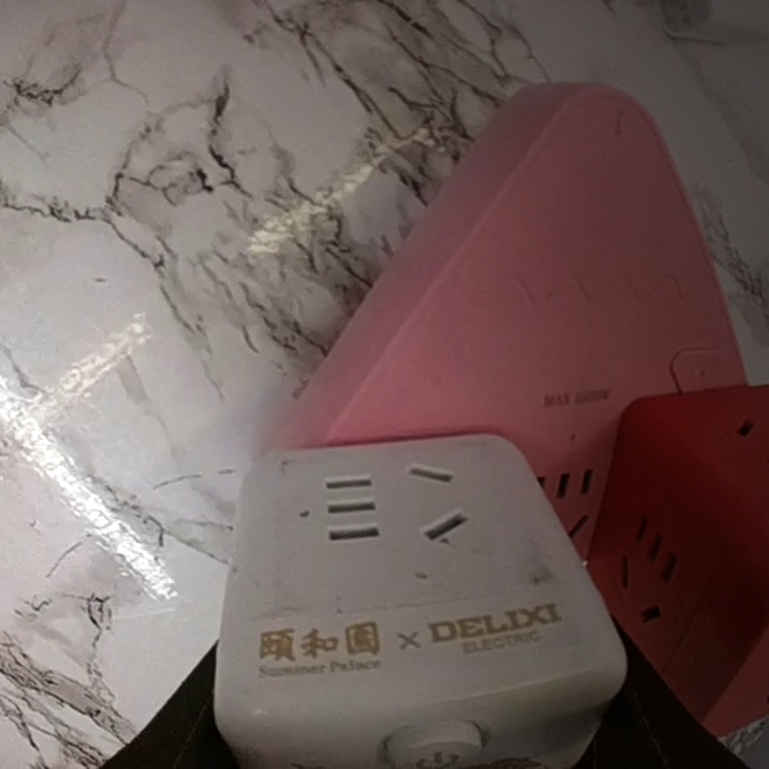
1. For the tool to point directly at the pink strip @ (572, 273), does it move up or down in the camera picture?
For pointing at the pink strip @ (572, 273), the required shift in the wrist image is up.
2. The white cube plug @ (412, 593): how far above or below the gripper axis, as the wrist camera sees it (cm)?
To bring the jaws onto the white cube plug @ (412, 593) vertically in the wrist view, the gripper should travel 3.2 cm up.
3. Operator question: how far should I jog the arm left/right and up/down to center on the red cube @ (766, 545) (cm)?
To line the gripper up with the red cube @ (766, 545), it should move 5.9 cm to the right and 3.1 cm up.
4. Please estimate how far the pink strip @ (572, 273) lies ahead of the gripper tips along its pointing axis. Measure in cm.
The gripper's remaining advance to be level with the pink strip @ (572, 273) is 3.8 cm.
